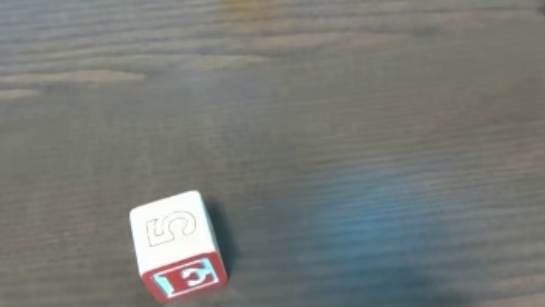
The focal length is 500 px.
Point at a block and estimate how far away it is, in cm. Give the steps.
Pixel: (178, 255)
Endpoints: (160, 201), (189, 294)
Size in pixels = √((189 − 160)² + (294 − 201)²) = 97 px
Real size ≈ 4.0 cm
Depth = focal length × real size / size in pixels = 500 × 4.0 / 97 = 20.6 cm
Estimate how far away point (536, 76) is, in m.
0.275
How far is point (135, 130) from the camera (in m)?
0.266
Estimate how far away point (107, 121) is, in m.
0.271
